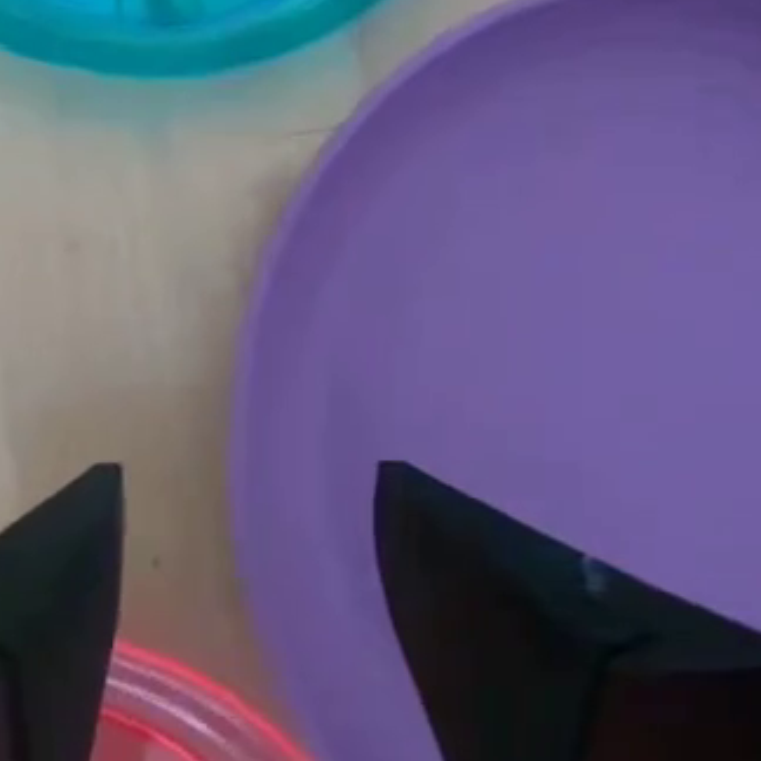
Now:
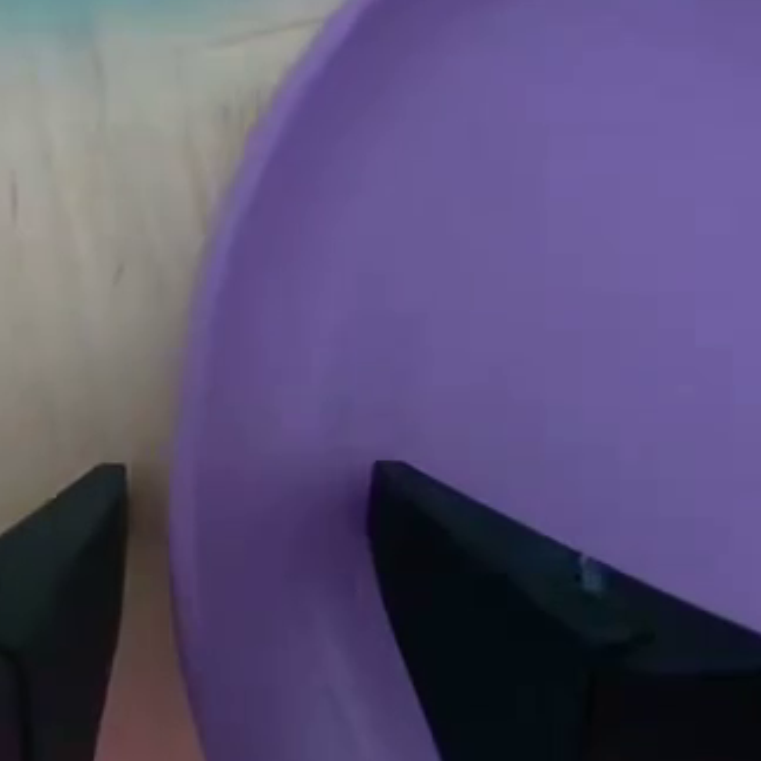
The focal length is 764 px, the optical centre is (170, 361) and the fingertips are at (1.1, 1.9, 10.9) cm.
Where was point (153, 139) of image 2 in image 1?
[208, 211]
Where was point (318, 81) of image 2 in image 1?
[331, 175]
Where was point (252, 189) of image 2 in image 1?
[275, 252]
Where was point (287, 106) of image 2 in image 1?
[300, 197]
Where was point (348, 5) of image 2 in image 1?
[352, 120]
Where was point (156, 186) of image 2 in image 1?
[210, 245]
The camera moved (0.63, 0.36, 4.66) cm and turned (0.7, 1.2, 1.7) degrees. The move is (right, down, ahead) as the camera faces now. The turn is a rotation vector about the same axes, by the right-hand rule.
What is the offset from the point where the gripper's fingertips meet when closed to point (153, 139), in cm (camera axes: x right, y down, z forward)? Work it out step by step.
Same point in image 1: (208, 211)
Lens distortion: small
With the camera's turn undone = (208, 211) rotated by (-0.7, -1.2, -1.7) degrees = (188, 220)
Parallax in y = 220 - 139 = 81 px
Pixels from centre = 220 - 361 = -141 px
Depth = (focal length · move down - pixels from centre · move ahead) / parallax = (764 · 0.36 - (-141) · 4.66) / 81 = (275.04 - (-657.06)) / 81 = 932.1 / 81 = 11.5 cm
Right of the camera = (x - centre x) · depth / focal length = (153 - 170) · 11.5 / 764 = -0.3 cm
Down from the camera = (y - centre y) · depth / focal length = (139 - 361) · 11.5 / 764 = -3.3 cm
Offset = (right, down, depth) - fingertips = (-0.3, -3.3, 11.5) - (1.1, 1.9, 10.9) = (-1.4, -5.2, 0.6) cm
If I closed now, would that point be between the fingertips? no
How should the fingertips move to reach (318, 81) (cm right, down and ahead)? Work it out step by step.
Same point in image 1: (331, 175)
Lens distortion: small
With the camera's turn undone = (331, 175) rotated by (-0.7, -1.2, -1.7) degrees = (309, 181)
Parallax in y = 181 - 81 = 100 px
Pixels from centre = 181 - 361 = -180 px
Depth = (focal length · move down - pixels from centre · move ahead) / parallax = (764 · 0.36 - (-180) · 4.66) / 100 = (275.04 - (-838.8)) / 100 = 1113.84 / 100 = 11.1 cm
Right of the camera = (x - centre x) · depth / focal length = (318 - 170) · 11.1 / 764 = 2.2 cm
Down from the camera = (y - centre y) · depth / focal length = (81 - 361) · 11.1 / 764 = -4.1 cm
Offset = (right, down, depth) - fingertips = (2.2, -4.1, 11.1) - (1.1, 1.9, 10.9) = (1.1, -6.0, 0.2) cm
If I closed now, would that point be between the fingertips? no
